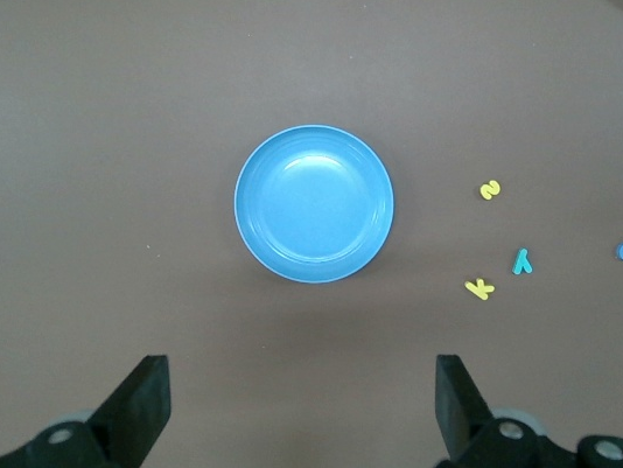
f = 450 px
- Looking at this photo, what's the depth of the empty blue plate at (314, 203)?
- 22.8 inches
- Vertical misalignment, gripper frame, to the empty blue plate at (314, 203): how much and which way?
- up 0.5 inches
